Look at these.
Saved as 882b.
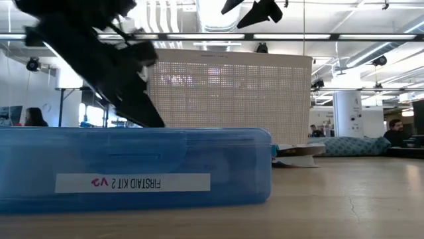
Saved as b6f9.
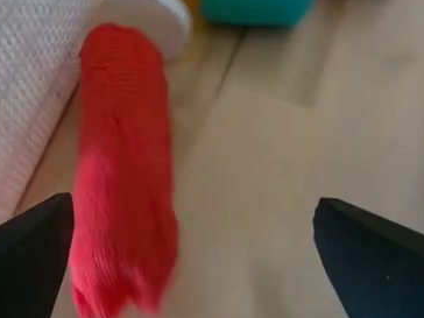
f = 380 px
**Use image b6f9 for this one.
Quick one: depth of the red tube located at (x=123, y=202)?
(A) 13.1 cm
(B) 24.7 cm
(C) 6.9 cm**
A

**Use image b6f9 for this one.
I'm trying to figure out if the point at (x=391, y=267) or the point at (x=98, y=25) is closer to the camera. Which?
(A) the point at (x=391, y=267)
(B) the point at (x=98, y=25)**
A

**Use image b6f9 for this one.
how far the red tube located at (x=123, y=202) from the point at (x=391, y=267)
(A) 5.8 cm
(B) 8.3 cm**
B

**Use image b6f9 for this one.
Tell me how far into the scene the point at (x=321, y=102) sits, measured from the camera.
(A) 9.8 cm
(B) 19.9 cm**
B

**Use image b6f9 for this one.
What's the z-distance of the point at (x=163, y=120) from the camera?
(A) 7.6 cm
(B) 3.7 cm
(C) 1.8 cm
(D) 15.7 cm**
D

